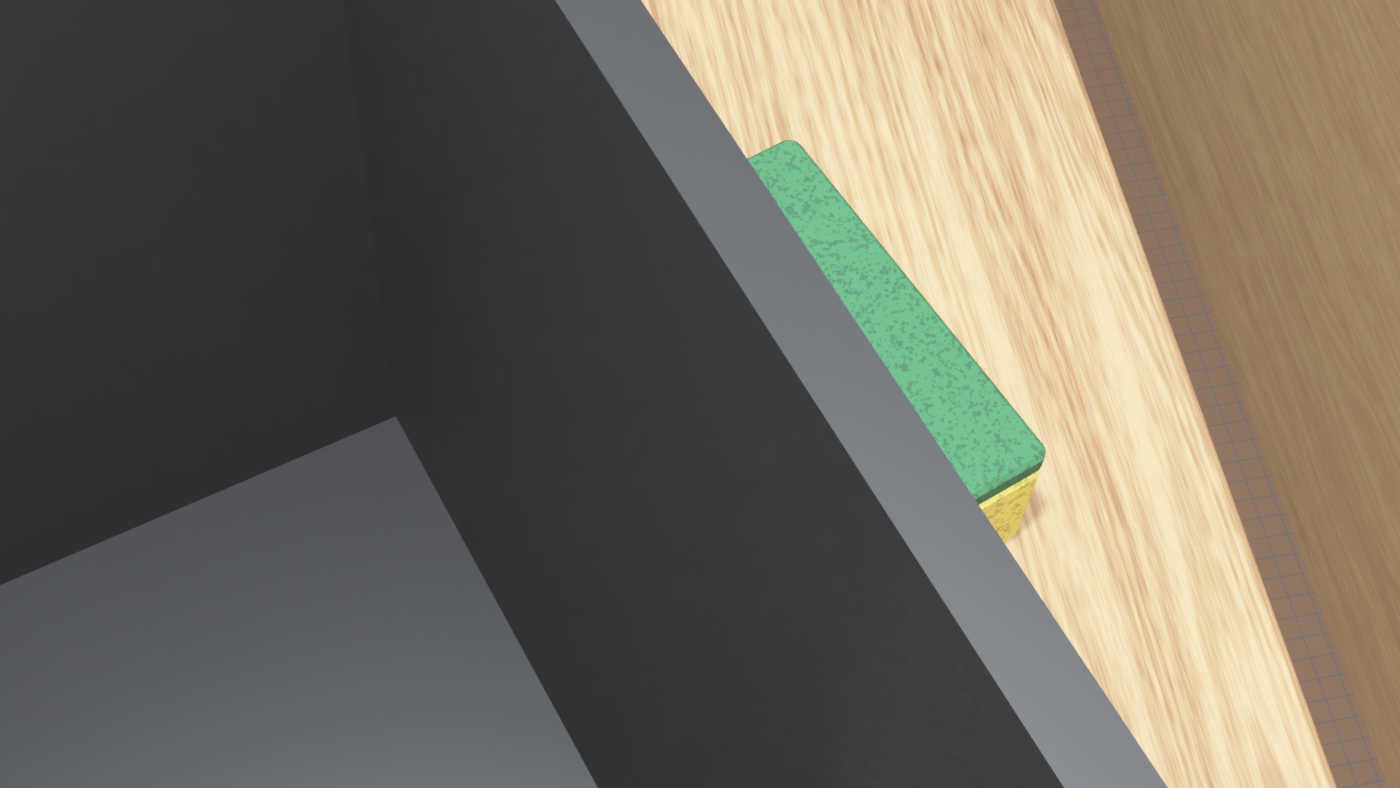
Prompt: What distance is the spot at pixel (34, 327) from the camera at? [cm]
Response: about 40.7 cm

Prompt: At what distance from the camera does the spot at pixel (17, 717) appear? [cm]
Response: about 45.4 cm

Prompt: Tell me the distance from the viewpoint to the spot at pixel (631, 487). [cm]
Response: about 33.3 cm

Prompt: Camera distance of the spot at pixel (227, 163)? [cm]
Response: about 39.7 cm

